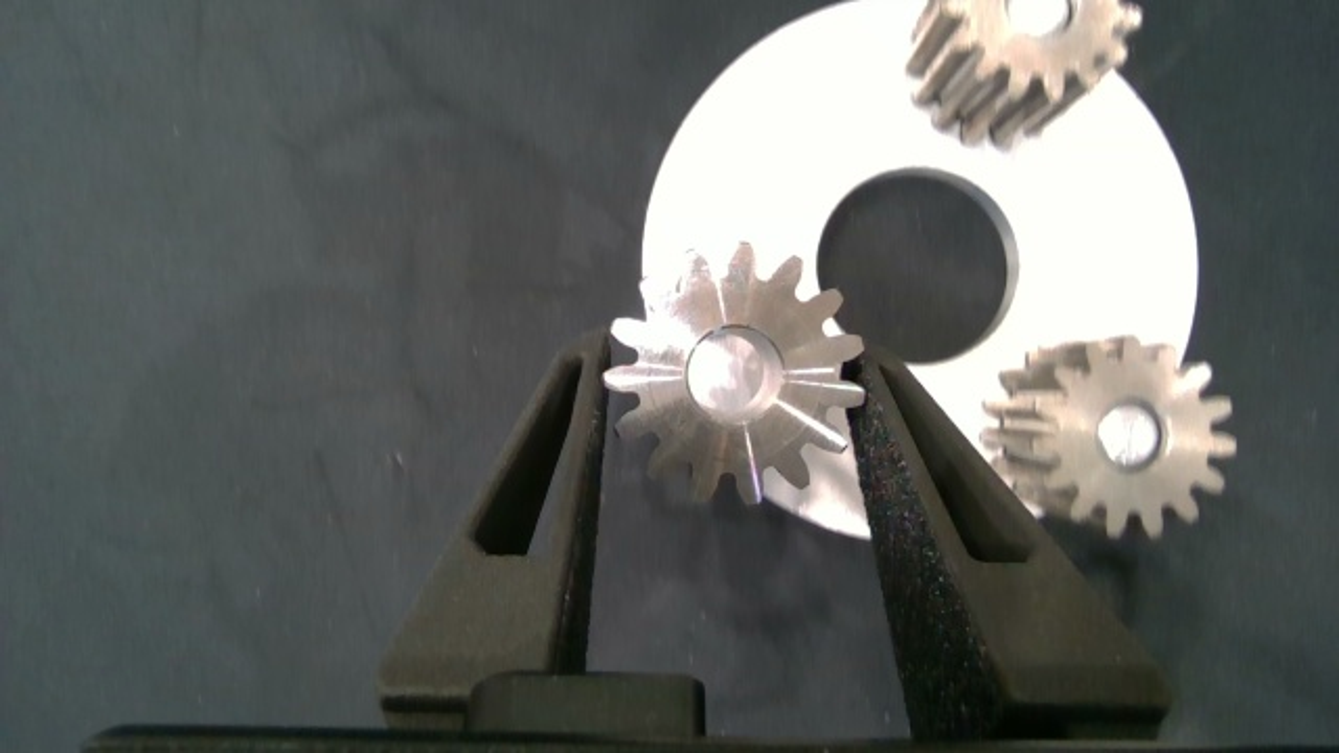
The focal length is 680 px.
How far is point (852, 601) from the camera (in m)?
0.178
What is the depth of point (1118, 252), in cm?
17.2
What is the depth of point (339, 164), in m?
0.185
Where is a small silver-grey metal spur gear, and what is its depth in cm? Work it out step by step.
Position in the image: (1103, 438)
Endpoints: (1076, 520), (1143, 346)
Span in the image = √((1143 - 1076)² + (520 - 346)²) = 186 px
Actual span ≈ 4.0 cm
Distance = focal length · actual span / span in the image = 680 · 4.0 / 186 = 14.6 cm
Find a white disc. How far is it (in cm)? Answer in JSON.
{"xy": [806, 124], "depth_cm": 17.5}
